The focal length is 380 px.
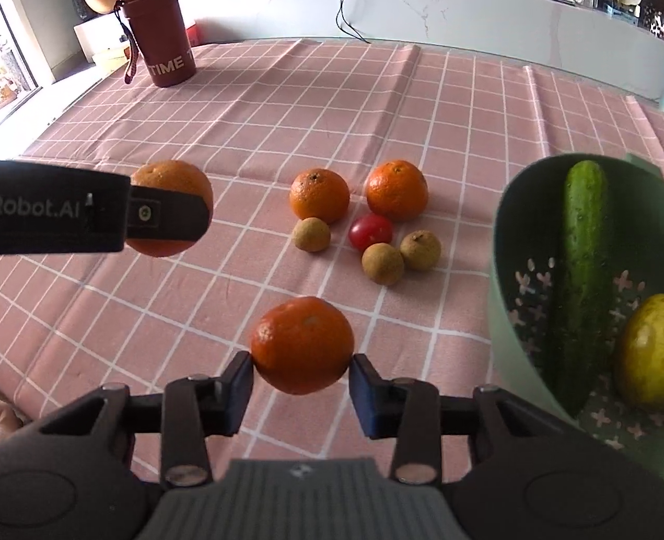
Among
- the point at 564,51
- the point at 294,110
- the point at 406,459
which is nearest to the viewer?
the point at 406,459

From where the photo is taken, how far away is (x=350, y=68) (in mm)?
455

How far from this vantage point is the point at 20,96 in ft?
6.274

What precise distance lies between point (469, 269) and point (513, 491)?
21.5 cm

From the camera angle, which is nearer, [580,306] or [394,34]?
[580,306]

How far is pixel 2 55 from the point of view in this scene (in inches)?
68.14

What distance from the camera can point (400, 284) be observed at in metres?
0.251

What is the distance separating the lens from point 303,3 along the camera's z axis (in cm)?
142.8

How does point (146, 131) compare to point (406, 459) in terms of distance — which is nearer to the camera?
point (406, 459)

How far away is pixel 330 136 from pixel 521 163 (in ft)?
0.594

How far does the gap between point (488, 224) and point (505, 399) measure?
8.47 inches

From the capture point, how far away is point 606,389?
19.0cm

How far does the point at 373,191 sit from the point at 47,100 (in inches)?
96.61

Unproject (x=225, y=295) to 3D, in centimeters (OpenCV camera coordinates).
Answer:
(-7.1, 1.7, 25.7)

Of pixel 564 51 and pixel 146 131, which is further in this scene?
pixel 564 51

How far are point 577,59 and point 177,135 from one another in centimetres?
162.7

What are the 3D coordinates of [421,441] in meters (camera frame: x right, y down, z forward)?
(0.018, 0.033, 0.069)

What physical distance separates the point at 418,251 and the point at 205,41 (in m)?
1.977

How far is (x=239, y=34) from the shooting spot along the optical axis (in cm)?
162.1

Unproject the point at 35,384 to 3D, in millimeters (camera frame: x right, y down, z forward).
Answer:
(-220, 87, 222)

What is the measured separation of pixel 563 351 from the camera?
6.81 inches

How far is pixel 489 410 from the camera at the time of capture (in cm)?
7.9

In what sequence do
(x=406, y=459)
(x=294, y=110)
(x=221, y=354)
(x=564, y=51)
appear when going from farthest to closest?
1. (x=564, y=51)
2. (x=294, y=110)
3. (x=221, y=354)
4. (x=406, y=459)
